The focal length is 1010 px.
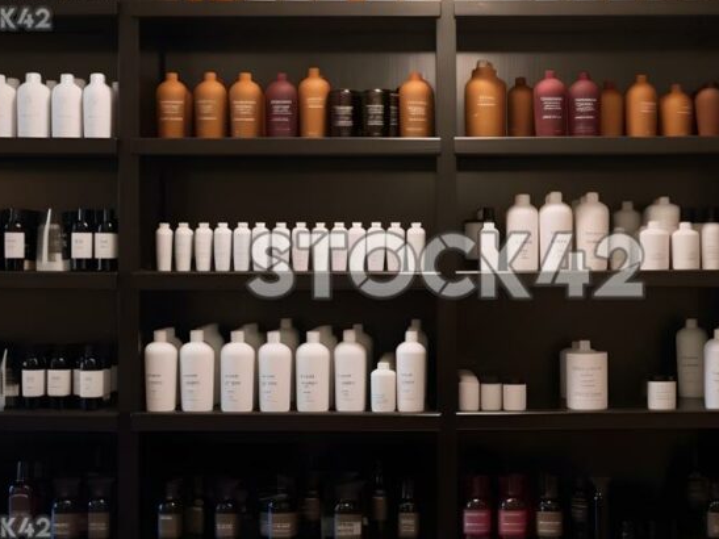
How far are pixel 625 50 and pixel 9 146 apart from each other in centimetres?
177

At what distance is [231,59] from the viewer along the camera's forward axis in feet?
10.2

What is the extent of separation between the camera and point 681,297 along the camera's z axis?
2.97 m

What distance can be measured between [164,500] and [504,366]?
104 cm

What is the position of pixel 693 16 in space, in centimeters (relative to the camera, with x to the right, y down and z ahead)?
(90, -68, 266)

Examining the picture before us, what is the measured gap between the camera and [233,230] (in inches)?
115

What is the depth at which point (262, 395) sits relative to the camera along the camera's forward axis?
2.77 m

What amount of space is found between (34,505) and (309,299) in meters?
0.95

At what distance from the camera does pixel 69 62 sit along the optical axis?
314 cm

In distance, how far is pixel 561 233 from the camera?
274cm

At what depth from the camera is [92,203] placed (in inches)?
123

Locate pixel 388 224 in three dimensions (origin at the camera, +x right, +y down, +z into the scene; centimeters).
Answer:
(9, -14, 305)

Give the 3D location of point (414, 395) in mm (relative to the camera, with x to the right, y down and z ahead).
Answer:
(149, 337, 2723)

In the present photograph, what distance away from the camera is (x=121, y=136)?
9.13 feet

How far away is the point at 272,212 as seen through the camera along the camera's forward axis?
10.1ft

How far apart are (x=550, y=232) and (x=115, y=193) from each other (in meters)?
1.32

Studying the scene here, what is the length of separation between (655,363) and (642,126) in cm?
73

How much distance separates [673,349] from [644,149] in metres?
0.67
